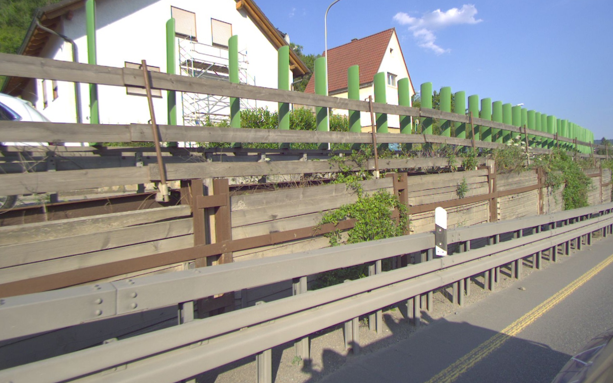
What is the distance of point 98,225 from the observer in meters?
2.60

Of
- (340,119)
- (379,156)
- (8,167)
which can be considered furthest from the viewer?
(340,119)

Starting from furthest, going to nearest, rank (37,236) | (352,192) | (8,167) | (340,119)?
(340,119), (352,192), (8,167), (37,236)

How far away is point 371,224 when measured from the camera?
4.41 m

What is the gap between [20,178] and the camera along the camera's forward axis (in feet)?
8.01

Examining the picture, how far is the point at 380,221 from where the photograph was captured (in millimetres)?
4501

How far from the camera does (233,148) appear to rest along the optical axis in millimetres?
3855

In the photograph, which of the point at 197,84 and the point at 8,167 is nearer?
the point at 8,167

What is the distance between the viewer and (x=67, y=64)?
265 centimetres

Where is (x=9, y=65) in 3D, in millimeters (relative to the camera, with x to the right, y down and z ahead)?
(-2091, -852, 2425)

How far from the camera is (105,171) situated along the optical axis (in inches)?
110

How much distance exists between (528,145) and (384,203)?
6483mm

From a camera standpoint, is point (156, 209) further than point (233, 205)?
No

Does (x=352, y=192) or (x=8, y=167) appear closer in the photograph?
(x=8, y=167)

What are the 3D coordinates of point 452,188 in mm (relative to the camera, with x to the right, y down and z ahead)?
(2500, -43, 6115)

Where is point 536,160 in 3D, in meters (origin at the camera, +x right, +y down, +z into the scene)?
(5.96, -0.78, 9.29)

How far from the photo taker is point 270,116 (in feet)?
46.9

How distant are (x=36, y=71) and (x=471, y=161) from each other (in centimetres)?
659

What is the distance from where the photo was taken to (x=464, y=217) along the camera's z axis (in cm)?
627

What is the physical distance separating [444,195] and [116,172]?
4934mm

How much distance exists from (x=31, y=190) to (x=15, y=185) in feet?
0.31

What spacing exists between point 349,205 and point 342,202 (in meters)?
0.10

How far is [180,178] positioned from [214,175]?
337mm
